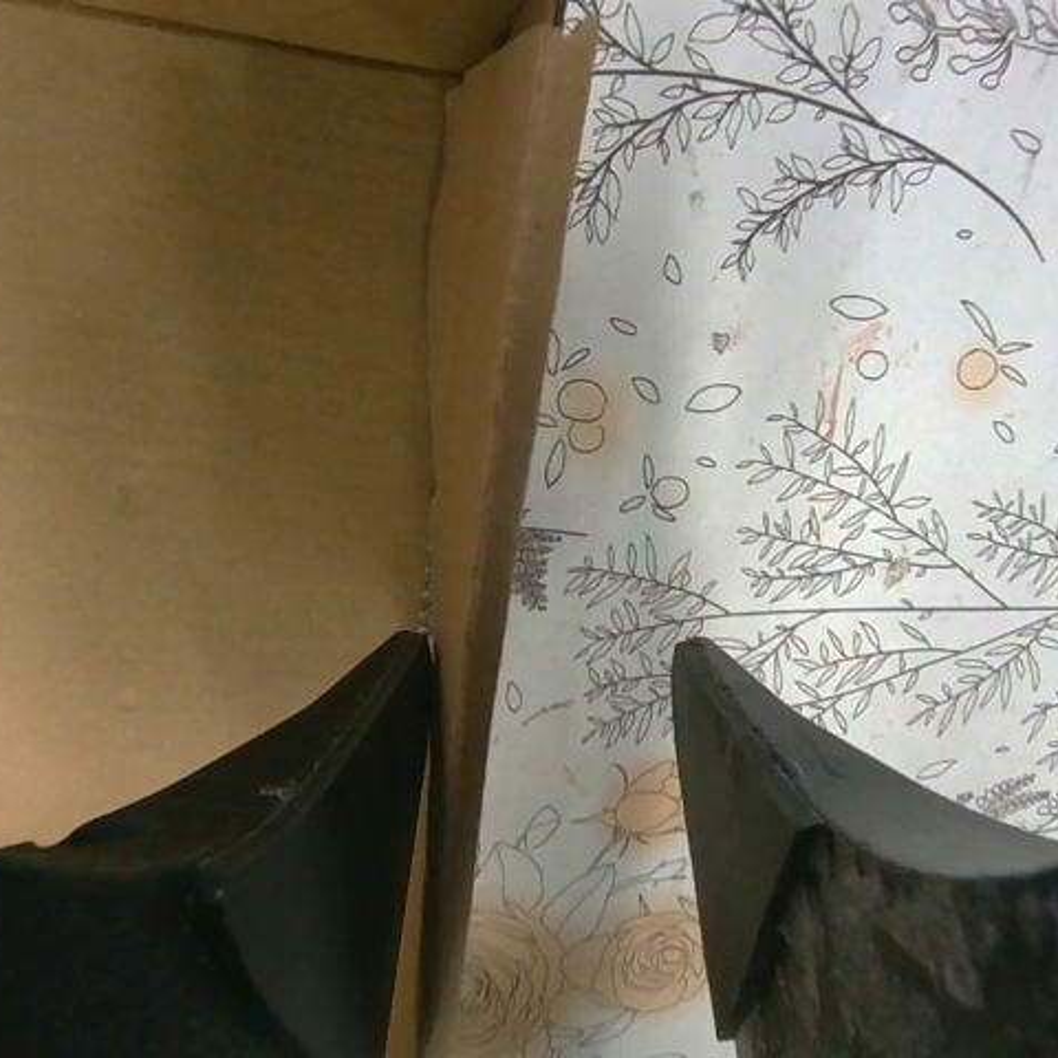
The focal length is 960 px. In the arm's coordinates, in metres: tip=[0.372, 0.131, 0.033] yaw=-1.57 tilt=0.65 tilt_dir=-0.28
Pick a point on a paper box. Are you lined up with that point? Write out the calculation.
Paper box: pixel (84, 274)
Spot straight below the gripper: (522, 598)
Error right in the image ≈ -0.067 m
Error up in the image ≈ 0.059 m
Image right, in the arm's axes = (cos(yaw), sin(yaw)) = (cos(-1.57), sin(-1.57)) = (0.001, -1.000)
Image up, in the arm's axes = (-sin(yaw), cos(yaw)) = (1.000, 0.001)
Move = error right · image right + error up · image up = -0.067 · (0.001, -1.000) + 0.059 · (1.000, 0.001) = (0.059, 0.067) m
New position = tip + move = (0.372, 0.131) + (0.059, 0.067) = (0.431, 0.198) m
Length of the move = √(0.059² + 0.067²) = 0.089 m
Lined up (within 0.02 m)? 0.089 ≥ 0.02, so no
